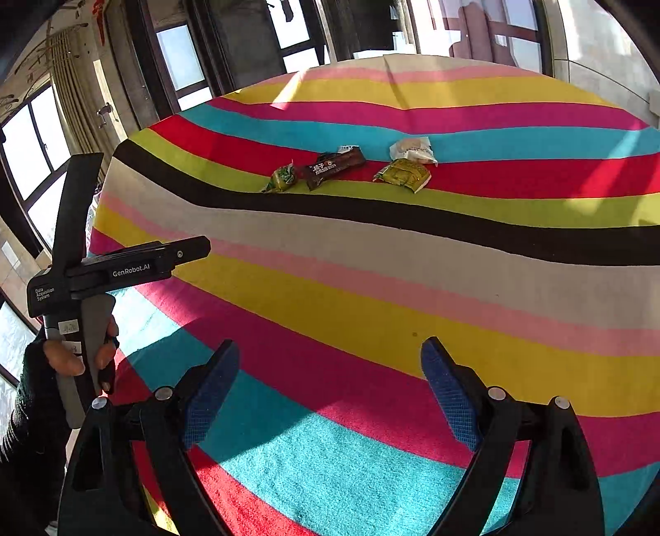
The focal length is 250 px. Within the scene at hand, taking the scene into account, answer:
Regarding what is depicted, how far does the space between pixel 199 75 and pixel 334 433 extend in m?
3.58

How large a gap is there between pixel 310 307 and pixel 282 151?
0.32m

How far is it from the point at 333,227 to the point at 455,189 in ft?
0.50

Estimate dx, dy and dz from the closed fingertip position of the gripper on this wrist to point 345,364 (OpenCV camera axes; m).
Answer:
(0.007, 0.019, 0.019)

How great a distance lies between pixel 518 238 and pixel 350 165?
232mm

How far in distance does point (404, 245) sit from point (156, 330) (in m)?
0.25

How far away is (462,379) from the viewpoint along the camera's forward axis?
0.249ft

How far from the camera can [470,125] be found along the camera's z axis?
0.28 metres

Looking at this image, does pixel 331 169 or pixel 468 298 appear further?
pixel 331 169

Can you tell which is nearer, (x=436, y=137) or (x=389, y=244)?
(x=389, y=244)

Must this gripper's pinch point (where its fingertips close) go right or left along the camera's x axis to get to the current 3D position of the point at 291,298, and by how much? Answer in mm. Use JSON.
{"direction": "left", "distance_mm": 32}

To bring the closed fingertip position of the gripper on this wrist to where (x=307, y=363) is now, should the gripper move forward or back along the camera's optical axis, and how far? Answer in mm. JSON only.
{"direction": "forward", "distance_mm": 25}

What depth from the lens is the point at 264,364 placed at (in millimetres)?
158

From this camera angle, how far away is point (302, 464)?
0.11 meters

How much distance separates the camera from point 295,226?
0.870 feet

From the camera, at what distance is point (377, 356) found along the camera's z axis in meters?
0.15

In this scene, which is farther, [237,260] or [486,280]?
[237,260]

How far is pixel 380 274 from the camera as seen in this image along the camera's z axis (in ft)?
0.64

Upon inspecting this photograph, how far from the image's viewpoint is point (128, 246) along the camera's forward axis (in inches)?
13.60

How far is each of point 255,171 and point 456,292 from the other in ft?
1.18

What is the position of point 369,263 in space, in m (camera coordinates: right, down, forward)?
(0.031, -0.009, 0.204)

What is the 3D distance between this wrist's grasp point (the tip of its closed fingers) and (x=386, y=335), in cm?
4.3

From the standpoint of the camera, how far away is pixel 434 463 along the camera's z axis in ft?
0.31

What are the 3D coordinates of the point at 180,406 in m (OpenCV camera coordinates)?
(-0.048, 0.043, 0.063)

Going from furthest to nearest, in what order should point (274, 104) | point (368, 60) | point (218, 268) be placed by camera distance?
1. point (274, 104)
2. point (368, 60)
3. point (218, 268)

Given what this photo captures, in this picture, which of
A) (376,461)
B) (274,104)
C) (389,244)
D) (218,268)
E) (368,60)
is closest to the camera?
(376,461)

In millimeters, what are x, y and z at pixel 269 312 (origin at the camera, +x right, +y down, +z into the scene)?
(-48, 30, 190)
